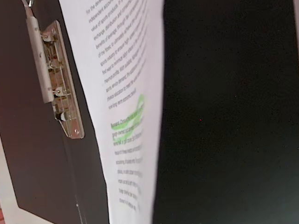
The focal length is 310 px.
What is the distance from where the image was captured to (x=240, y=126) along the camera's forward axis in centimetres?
16.0

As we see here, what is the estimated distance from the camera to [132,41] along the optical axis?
7.94 inches

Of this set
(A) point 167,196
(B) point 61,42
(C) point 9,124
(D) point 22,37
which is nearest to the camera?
(A) point 167,196

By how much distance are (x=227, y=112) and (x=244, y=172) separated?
0.100 ft

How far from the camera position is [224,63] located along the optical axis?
159 millimetres

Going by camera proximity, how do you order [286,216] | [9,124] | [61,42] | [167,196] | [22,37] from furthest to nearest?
[9,124]
[22,37]
[61,42]
[167,196]
[286,216]

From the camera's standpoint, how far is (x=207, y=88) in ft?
0.56

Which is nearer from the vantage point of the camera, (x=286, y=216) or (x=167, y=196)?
(x=286, y=216)

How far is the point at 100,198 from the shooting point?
0.28 meters

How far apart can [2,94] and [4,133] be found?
6.3 cm

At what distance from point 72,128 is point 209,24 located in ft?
0.56

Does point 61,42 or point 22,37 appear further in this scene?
point 22,37

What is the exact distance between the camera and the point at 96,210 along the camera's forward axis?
294 millimetres

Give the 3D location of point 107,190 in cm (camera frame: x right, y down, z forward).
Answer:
(-3.8, 6.4, 27.0)

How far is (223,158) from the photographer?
17.1 cm

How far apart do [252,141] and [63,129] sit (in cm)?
21.0

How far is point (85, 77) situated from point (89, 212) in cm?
13.0

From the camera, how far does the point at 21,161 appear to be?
1.438 ft

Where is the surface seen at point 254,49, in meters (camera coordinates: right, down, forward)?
(0.048, -0.027, 0.146)

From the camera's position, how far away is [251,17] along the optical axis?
0.472 ft

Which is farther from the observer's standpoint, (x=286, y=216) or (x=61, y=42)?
(x=61, y=42)

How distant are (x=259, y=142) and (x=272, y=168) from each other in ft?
0.04

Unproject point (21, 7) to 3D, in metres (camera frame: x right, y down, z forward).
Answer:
(-0.138, -0.105, 0.331)
